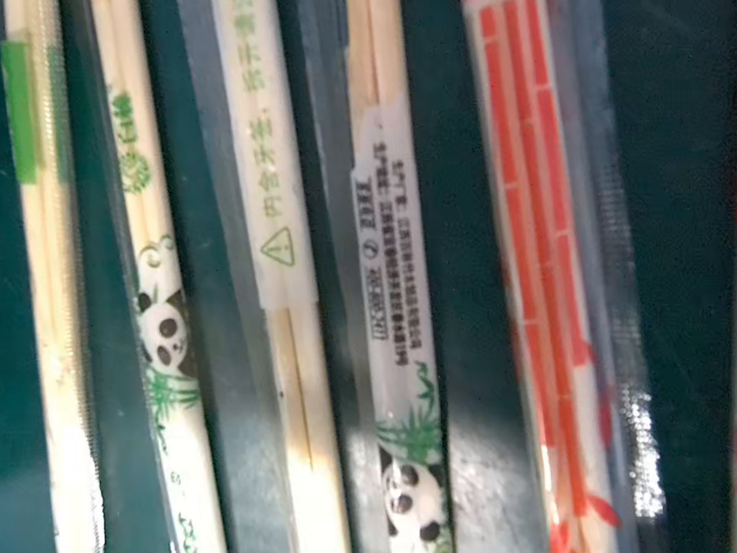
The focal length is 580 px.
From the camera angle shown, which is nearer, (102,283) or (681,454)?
(681,454)

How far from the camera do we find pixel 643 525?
0.344ft

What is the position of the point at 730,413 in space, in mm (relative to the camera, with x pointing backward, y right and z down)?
(-100, 58, 21)

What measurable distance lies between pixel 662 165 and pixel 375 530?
0.268ft

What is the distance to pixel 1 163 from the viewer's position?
135 mm

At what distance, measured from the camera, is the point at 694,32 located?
94 mm

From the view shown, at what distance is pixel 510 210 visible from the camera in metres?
0.101

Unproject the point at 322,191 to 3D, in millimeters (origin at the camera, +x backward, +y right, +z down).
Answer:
(-111, -9, -15)

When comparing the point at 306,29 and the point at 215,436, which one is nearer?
the point at 306,29

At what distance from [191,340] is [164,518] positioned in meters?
0.046

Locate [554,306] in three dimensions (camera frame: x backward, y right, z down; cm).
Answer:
(-10.1, 3.0, 0.5)

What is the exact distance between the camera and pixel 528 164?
0.326 ft

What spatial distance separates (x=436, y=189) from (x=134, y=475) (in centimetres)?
9.8

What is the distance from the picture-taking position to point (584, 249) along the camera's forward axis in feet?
0.325

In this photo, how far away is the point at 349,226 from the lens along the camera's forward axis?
0.111 m

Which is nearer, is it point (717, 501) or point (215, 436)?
point (717, 501)

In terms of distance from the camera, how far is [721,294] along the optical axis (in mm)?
98

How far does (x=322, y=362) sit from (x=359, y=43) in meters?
0.055

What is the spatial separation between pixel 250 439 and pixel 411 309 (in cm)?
4.8

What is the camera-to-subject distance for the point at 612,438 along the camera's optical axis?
0.103m

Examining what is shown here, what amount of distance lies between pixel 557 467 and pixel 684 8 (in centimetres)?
7.0
